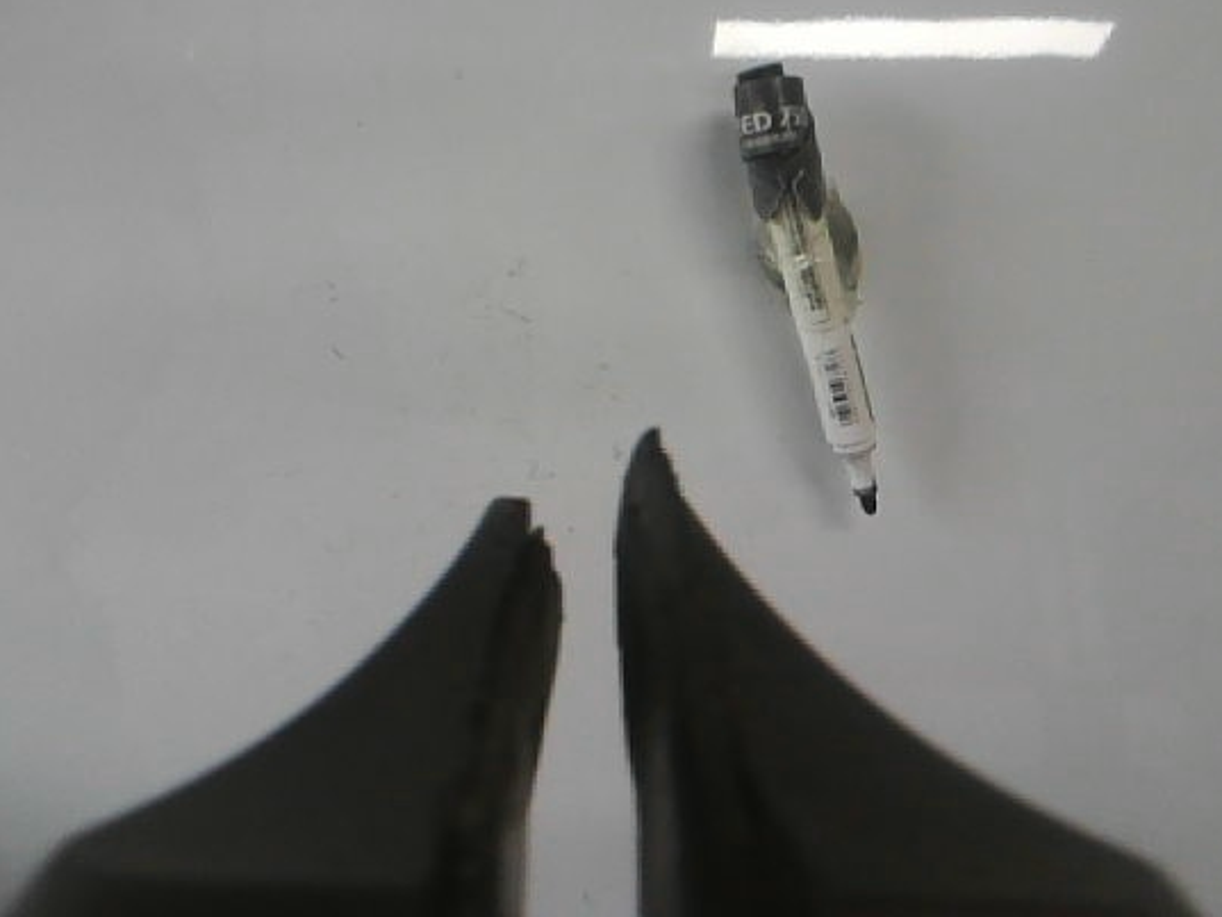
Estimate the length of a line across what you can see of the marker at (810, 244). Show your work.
True span ≈ 11.1 cm
Edge pixels: (751, 69), (875, 435)
Span in pixels = √((875 - 751)² + (435 - 69)²) = 386 px
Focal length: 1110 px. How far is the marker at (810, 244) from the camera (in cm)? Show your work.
Depth = focal length × true span / span in pixels = 1110 × 11.1 / 386 = 31.9 cm
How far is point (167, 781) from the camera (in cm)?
38.2
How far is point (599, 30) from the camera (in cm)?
32.3
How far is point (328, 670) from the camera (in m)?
0.370
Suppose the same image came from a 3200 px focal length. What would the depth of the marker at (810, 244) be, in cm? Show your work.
Depth = focal length × true span / span in pixels = 3200 × 11.1 / 386 = 92.0 cm
